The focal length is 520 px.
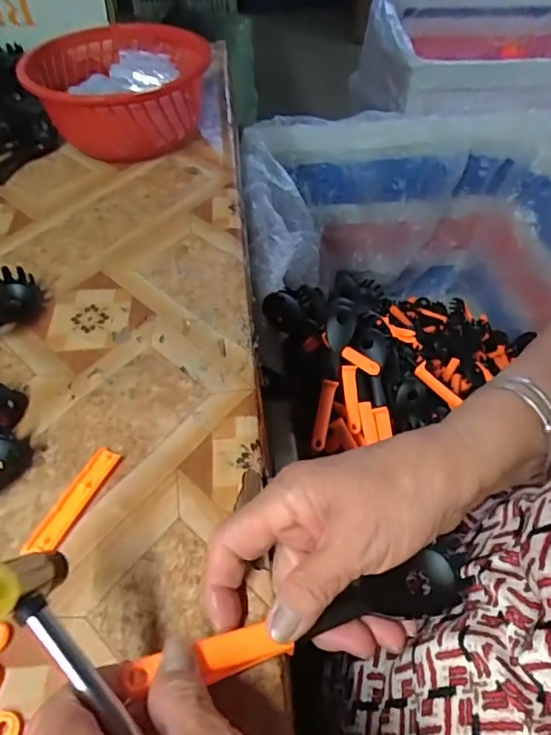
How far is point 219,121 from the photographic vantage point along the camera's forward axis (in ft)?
1.93

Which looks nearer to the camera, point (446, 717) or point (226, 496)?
point (446, 717)

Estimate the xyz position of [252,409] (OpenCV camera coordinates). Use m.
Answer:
(-0.015, 0.027, 0.335)

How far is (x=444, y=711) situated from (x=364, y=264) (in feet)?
3.56

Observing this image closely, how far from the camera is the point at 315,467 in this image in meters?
0.25

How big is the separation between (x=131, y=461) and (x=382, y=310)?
1.16 metres

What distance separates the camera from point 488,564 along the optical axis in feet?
0.85

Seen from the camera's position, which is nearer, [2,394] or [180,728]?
[180,728]

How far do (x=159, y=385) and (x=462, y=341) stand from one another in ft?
2.36

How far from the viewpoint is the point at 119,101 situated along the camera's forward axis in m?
0.46

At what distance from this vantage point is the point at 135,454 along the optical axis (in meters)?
0.31

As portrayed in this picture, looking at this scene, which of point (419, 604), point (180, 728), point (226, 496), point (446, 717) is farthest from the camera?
point (226, 496)

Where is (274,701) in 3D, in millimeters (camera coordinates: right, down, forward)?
(0, 148, 231)

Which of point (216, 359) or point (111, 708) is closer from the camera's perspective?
point (111, 708)

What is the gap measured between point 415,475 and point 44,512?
20.0 centimetres

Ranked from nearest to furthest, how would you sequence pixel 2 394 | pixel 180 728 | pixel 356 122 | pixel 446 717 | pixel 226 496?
pixel 180 728, pixel 446 717, pixel 226 496, pixel 2 394, pixel 356 122

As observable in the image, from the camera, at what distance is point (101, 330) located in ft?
1.24

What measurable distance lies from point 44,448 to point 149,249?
19.5 cm

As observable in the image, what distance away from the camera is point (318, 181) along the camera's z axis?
1.14 m

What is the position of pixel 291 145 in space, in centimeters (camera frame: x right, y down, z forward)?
(3.4, -46.8, 109.5)

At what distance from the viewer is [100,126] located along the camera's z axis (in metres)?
0.49

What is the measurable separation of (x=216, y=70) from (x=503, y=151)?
72.6 centimetres

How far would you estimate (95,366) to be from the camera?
355 mm
